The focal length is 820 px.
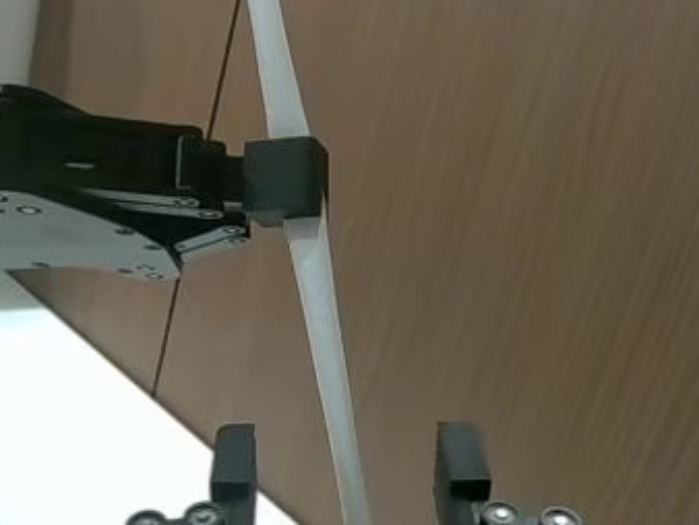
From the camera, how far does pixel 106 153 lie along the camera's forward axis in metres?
0.18

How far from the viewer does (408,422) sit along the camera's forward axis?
52.6cm

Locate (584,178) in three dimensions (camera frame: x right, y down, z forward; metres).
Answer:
(0.124, -0.044, 0.442)

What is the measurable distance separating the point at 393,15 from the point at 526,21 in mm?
98

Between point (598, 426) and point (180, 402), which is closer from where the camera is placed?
point (598, 426)

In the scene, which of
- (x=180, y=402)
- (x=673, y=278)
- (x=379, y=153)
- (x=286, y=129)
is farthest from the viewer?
(x=180, y=402)

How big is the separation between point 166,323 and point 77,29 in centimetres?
32.5

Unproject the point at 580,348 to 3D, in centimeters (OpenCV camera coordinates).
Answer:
(12.3, 4.6, 44.4)

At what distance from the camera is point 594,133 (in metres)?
0.44

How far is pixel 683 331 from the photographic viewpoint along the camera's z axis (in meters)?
0.41

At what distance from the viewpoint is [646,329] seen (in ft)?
1.38

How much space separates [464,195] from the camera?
0.49 metres

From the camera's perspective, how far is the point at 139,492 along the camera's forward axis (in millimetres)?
575

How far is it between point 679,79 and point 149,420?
48.0cm

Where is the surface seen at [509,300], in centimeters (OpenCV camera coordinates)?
(9.1, 2.2, 47.3)

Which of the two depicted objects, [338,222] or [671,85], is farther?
[338,222]

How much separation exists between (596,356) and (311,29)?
0.995 feet

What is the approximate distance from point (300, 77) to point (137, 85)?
0.702ft

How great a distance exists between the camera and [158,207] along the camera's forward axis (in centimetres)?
18.8

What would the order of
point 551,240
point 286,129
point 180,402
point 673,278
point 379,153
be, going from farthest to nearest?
point 180,402 > point 379,153 > point 551,240 > point 673,278 > point 286,129

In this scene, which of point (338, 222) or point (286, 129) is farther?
point (338, 222)

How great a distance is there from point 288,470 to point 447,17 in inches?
13.29

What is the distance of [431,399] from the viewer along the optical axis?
0.51 m
